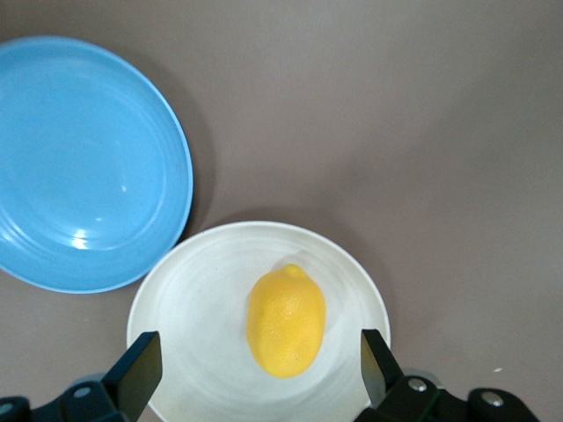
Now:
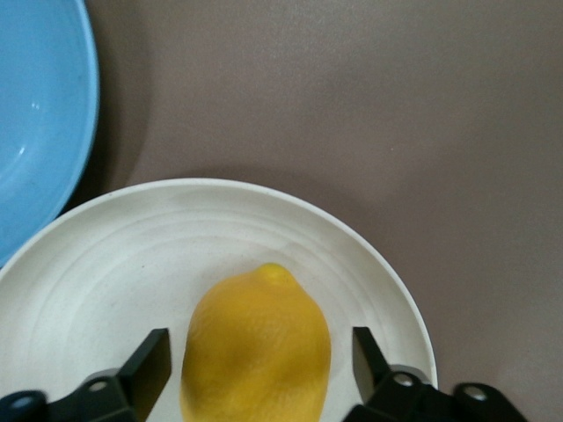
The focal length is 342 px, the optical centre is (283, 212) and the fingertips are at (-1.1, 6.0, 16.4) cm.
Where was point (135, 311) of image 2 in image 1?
[213, 294]
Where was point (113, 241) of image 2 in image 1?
[199, 256]
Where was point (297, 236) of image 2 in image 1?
[305, 246]
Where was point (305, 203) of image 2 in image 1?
[309, 231]
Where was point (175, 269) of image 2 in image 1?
[235, 269]
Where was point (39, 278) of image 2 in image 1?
[161, 278]
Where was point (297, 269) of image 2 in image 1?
[306, 265]
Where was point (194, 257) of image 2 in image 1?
[246, 261]
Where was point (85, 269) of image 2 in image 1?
[185, 272]
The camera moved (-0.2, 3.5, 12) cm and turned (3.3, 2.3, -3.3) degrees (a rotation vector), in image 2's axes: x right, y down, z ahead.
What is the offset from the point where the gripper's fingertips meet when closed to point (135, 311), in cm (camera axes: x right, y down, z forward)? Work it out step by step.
In image 1: (213, 294)
Lens distortion: small
Without the rotation = (213, 294) rotated by (-3.3, -2.3, 3.3) degrees = (192, 311)
Disparity in x = 192 - 135 = 57 px
Pixels from centre = 192 - 283 = -91 px
Depth = (focal length × move right - pixels from centre × move ahead) / disparity = (342 × (-0.2) - (-91) × 12) / 57 = (-68.4 - (-1092)) / 57 = 1023.6 / 57 = 18.0 cm
Right of the camera ≈ -7.9 cm
Down from the camera ≈ 5.3 cm
Offset = (right, down, depth) - fingertips = (-7.9, 5.3, 18.0) - (-1.1, 6.0, 16.4) = (-6.8, -0.7, 1.6) cm
Between the fingers? no
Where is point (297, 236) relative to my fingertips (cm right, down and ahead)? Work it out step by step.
In image 1: (305, 246)
Lens distortion: small
Without the rotation = (305, 246) rotated by (-3.3, -2.3, 3.3) degrees = (289, 267)
Disparity in y = 267 - 236 = 31 px
Pixels from centre = 267 - 212 = 55 px
Depth = (focal length × move down - pixels from centre × move ahead) / disparity = (342 × 3.5 - 55 × 12) / 31 = (1197 - 660) / 31 = 537 / 31 = 17.3 cm
Right of the camera = (x - centre x) × depth / focal length = (297 - 283) × 17.3 / 342 = 0.7 cm
Down from the camera = (y - centre y) × depth / focal length = (236 - 212) × 17.3 / 342 = 1.2 cm
Offset = (right, down, depth) - fingertips = (0.7, 1.2, 17.3) - (-1.1, 6.0, 16.4) = (1.8, -4.8, 0.9) cm
Between the fingers? no
